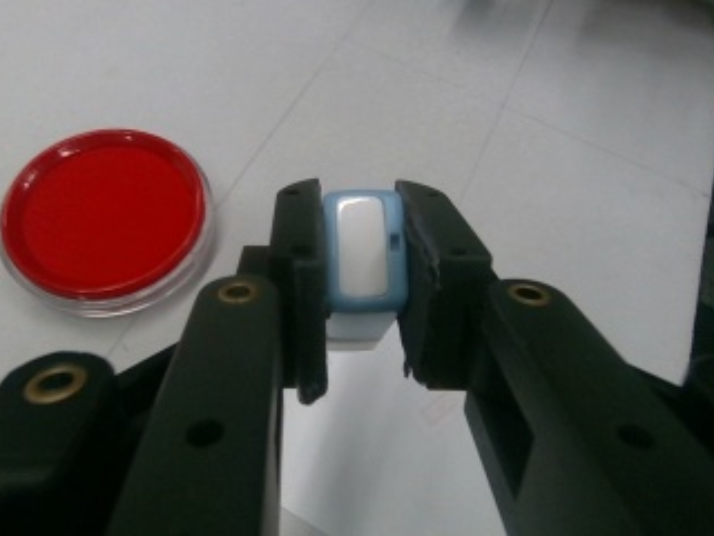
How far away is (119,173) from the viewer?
187 mm

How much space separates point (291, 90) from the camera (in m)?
0.24

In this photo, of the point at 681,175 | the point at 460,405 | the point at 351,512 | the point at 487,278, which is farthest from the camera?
the point at 681,175

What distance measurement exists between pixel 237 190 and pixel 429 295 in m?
0.14

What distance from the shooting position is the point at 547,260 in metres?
0.21

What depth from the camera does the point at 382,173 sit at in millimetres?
223

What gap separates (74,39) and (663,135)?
30.5cm

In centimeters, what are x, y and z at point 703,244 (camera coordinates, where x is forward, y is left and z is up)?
(23.3, -15.9, 1.1)

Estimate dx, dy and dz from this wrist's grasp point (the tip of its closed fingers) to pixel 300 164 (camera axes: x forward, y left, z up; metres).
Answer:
(0.111, 0.023, 0.042)

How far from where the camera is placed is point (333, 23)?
26.3 cm

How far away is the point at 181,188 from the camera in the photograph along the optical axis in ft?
0.61

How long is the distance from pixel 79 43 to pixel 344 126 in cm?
14.0

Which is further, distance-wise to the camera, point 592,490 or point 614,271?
point 614,271

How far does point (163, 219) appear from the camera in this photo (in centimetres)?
18.1

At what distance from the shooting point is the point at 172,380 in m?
0.06

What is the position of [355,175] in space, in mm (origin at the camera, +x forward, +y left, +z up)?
(220, 1, 42)

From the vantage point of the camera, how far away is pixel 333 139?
22.7 cm

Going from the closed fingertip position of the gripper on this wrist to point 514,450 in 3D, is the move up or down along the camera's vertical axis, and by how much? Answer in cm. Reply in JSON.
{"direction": "down", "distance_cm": 3.3}

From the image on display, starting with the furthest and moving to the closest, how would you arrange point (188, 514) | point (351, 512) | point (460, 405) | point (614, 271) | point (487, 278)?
1. point (614, 271)
2. point (460, 405)
3. point (351, 512)
4. point (487, 278)
5. point (188, 514)

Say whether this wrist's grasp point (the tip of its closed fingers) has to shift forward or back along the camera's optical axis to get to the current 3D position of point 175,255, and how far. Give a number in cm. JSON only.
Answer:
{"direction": "forward", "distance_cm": 6.6}

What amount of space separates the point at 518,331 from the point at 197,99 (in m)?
0.20

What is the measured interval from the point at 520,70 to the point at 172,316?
0.22 meters

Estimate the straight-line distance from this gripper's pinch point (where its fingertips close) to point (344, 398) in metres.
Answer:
0.09

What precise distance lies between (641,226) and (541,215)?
0.05 m

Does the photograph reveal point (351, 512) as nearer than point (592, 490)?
No

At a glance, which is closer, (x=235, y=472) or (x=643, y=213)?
(x=235, y=472)

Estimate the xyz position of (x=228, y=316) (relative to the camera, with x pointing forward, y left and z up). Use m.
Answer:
(0.072, 0.019, -0.007)
